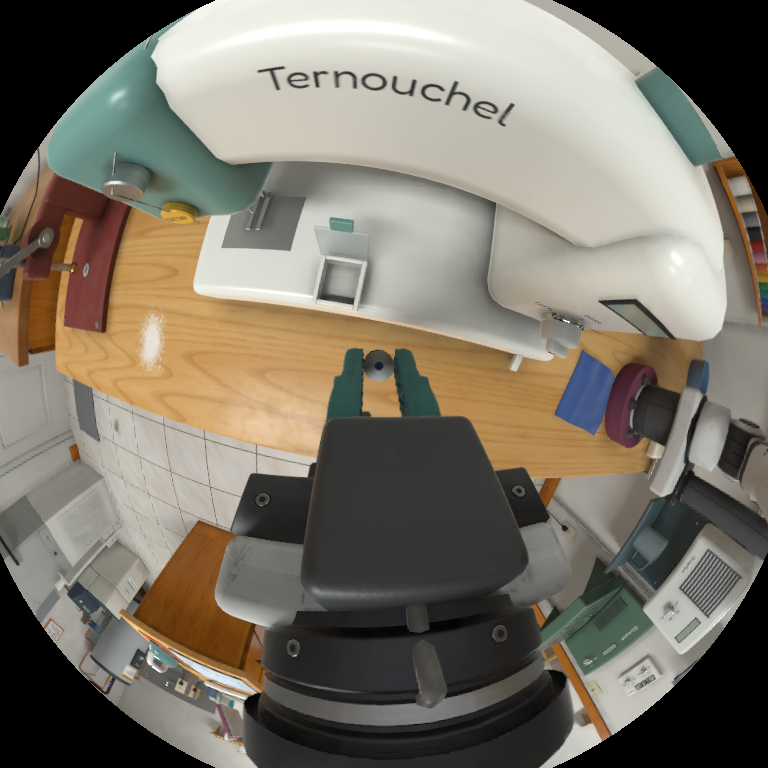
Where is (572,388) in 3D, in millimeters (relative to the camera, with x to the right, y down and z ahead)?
(306, 7, 331)

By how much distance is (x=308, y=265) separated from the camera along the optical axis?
20.8 centimetres

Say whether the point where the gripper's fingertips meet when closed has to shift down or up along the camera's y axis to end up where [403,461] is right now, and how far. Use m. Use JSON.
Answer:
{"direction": "down", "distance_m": 0.029}

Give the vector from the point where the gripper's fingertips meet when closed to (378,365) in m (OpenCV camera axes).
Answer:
(0.000, 0.004, -0.004)

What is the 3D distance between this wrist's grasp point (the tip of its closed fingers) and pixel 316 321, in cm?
15.2

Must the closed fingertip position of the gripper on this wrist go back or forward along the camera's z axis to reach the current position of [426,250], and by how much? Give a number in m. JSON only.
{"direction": "forward", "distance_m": 0.045}

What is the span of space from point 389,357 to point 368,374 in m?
0.017

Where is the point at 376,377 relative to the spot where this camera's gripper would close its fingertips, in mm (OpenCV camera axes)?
(-1, 12, -4)

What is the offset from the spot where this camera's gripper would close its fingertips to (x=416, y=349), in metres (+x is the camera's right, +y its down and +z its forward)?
(0.043, -0.026, 0.134)

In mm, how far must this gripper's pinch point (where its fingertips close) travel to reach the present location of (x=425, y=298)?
93

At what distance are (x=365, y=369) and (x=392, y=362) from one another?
0.018m

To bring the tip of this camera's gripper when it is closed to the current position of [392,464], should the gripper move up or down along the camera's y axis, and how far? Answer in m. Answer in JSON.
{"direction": "down", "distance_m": 0.029}

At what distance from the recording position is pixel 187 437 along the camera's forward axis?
108.5 cm

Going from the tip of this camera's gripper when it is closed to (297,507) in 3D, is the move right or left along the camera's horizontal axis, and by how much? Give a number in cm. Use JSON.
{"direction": "left", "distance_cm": 1.7}

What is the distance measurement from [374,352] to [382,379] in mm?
18

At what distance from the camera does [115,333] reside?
25.4cm

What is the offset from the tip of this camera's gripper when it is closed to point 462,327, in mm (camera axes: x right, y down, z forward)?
(79, -38, 63)

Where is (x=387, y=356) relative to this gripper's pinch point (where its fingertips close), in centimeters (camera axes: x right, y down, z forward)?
(0.6, -0.2, -0.6)

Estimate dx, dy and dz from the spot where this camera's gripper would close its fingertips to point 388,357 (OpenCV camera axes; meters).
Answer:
(0.006, -0.001, -0.006)

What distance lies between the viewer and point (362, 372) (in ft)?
0.452
